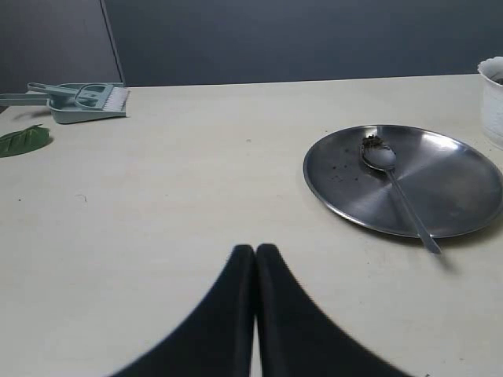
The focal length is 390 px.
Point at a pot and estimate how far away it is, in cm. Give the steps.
Location: (493, 97)
Edges: (490, 58), (490, 139)
Size in pixels = 139 − 58 = 81 px
Real size ≈ 9.9 cm
Depth = focal length × real size ÷ size in pixels = 390 × 9.9 ÷ 81 = 47.7 cm
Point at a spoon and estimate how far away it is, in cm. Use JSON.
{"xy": [418, 225], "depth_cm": 34.6}
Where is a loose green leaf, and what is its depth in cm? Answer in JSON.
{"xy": [22, 141], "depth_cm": 52.9}
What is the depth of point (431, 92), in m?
0.609
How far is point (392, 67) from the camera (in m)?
0.957
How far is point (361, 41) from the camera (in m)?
0.926
